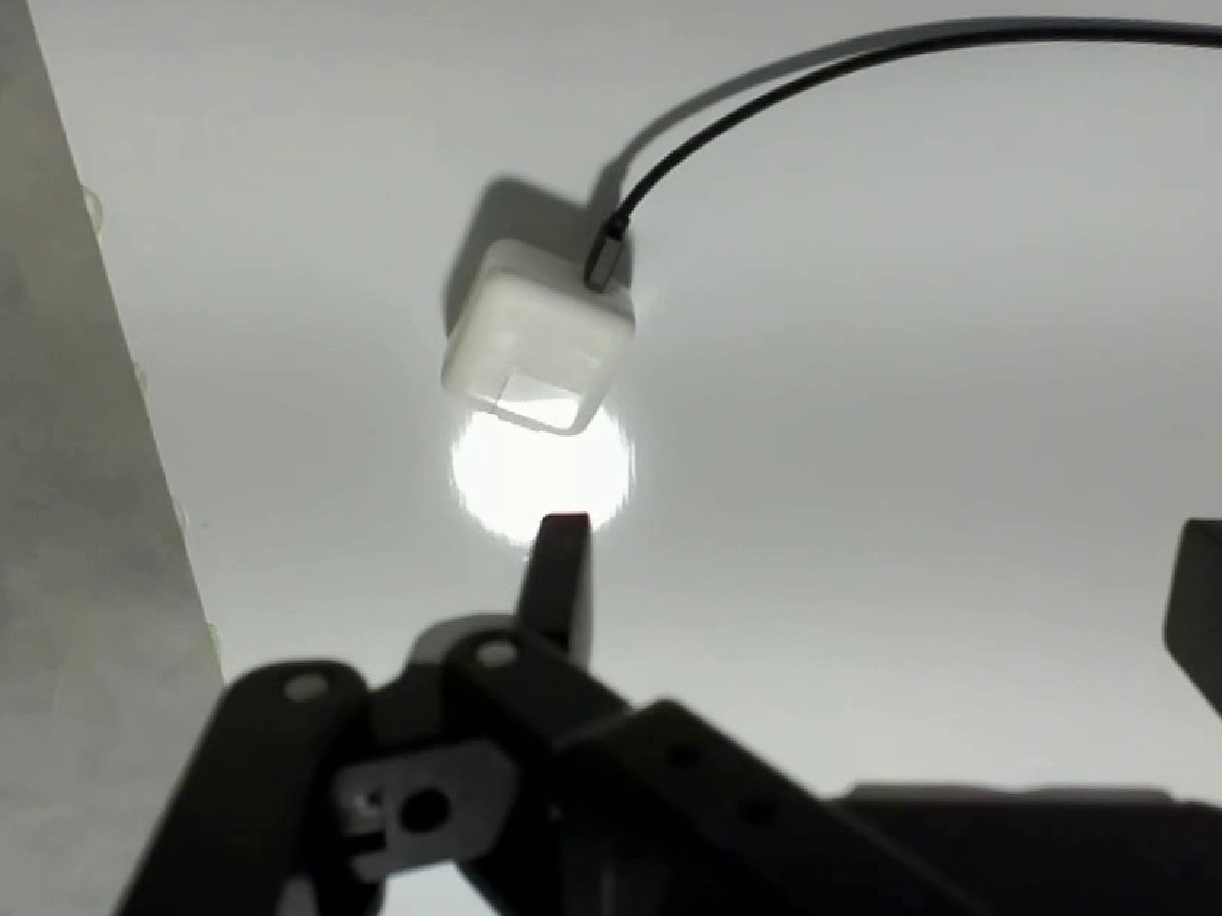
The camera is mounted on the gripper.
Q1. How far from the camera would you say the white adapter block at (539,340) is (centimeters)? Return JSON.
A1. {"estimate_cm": 28.8}

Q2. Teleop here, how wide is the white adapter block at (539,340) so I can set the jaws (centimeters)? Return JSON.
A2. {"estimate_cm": 4.4}

